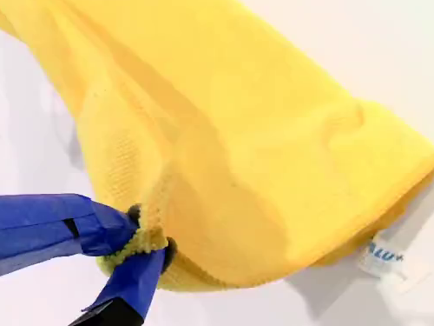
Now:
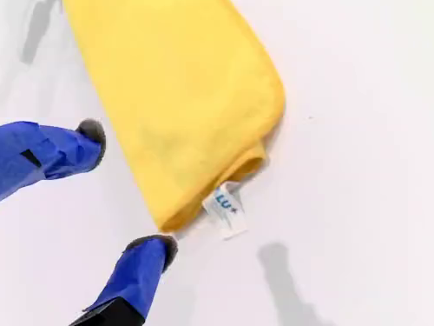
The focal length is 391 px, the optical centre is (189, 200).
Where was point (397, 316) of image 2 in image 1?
out of view
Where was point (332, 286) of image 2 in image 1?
out of view
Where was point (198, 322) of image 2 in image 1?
out of view
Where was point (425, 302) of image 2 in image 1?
out of view
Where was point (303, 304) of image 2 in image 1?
out of view
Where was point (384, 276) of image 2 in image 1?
out of view
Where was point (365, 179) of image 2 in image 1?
out of view
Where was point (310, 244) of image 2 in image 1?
out of view
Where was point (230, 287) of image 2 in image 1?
out of view
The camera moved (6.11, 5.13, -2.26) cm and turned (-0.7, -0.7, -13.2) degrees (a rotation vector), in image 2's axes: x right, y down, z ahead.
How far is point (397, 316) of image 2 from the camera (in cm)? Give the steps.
Match in image 1: out of view, so can't triangulate
Depth by eye ≈ 18.0 cm
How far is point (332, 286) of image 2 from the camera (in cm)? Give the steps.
Match in image 1: out of view, so can't triangulate
Depth by eye ≈ 19.7 cm
